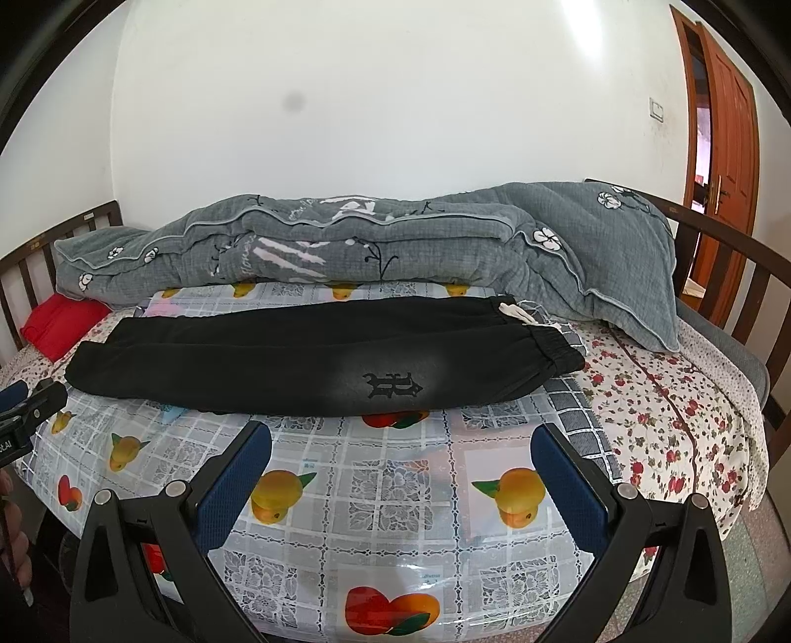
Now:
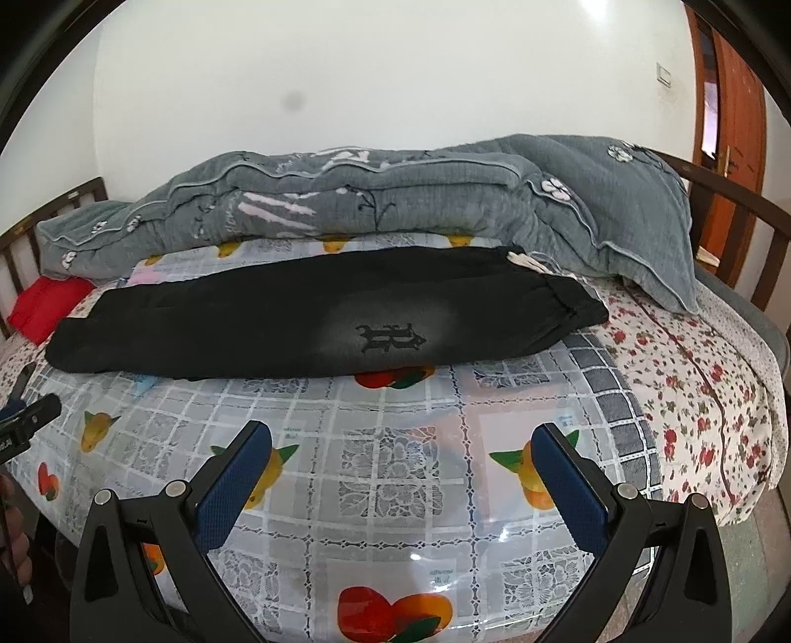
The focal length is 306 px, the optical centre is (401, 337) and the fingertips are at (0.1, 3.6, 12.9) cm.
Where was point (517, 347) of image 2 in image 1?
[501, 392]
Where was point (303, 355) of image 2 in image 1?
[316, 397]
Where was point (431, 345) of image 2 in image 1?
[427, 392]
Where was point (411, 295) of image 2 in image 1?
[411, 347]
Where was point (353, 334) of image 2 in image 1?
[361, 381]
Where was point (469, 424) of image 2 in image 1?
[456, 458]
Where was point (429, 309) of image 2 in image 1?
[426, 360]
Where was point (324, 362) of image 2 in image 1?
[335, 405]
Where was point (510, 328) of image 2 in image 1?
[495, 377]
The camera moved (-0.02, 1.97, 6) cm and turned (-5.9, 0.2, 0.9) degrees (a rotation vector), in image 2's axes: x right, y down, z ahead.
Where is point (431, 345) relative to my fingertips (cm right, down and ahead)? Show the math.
In image 1: (427, 392)
Lens distortion: small
With the camera's turn undone = (427, 392) rotated by (5.9, -0.2, -0.9) degrees = (426, 360)
Disparity in y = 360 - 345 = 15 px
Pixels from centre = 360 - 337 = 23 px
Depth = (focal length × move down - pixels from centre × move ahead) / disparity = (306 × 1.97 - 23 × 6) / 15 = (602.82 - 138) / 15 = 464.82 / 15 = 31.0 cm
Right of the camera = (x - centre x) × depth / focal length = (431 - 401) × 31.0 / 306 = 3.0 cm
Down from the camera = (y - centre y) × depth / focal length = (345 - 337) × 31.0 / 306 = 0.8 cm
Offset = (right, down, depth) - fingertips = (3.0, 0.8, 31.0) - (0.1, 3.6, 12.9) = (2.9, -2.8, 18.1) cm
Would the fingertips close on that exact spot? no
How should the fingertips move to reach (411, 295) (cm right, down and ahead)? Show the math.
In image 1: (411, 347)
Lens distortion: small
With the camera's turn undone = (411, 347) rotated by (5.9, -0.2, -0.9) degrees = (410, 315)
Disparity in y = 315 - 295 = 20 px
Pixels from centre = 315 - 337 = -22 px
Depth = (focal length × move down - pixels from centre × move ahead) / disparity = (306 × 1.97 - (-22) × 6) / 20 = (602.82 - (-132)) / 20 = 734.82 / 20 = 36.7 cm
Right of the camera = (x - centre x) × depth / focal length = (411 - 401) × 36.7 / 306 = 1.2 cm
Down from the camera = (y - centre y) × depth / focal length = (295 - 337) × 36.7 / 306 = -5.0 cm
Offset = (right, down, depth) - fingertips = (1.2, -5.0, 36.7) - (0.1, 3.6, 12.9) = (1.1, -8.6, 23.8) cm
Would the fingertips close on that exact spot? no
